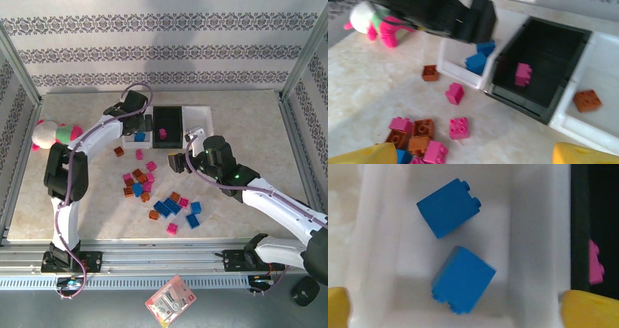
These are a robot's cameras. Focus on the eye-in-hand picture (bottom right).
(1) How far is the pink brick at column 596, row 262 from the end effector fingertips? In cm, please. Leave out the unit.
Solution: 13.4
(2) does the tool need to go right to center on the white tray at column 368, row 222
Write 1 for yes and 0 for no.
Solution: 0
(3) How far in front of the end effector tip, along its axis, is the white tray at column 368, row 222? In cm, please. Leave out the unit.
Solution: 4.0
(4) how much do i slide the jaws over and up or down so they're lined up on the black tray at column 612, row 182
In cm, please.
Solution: 15.4 right; 0.8 up
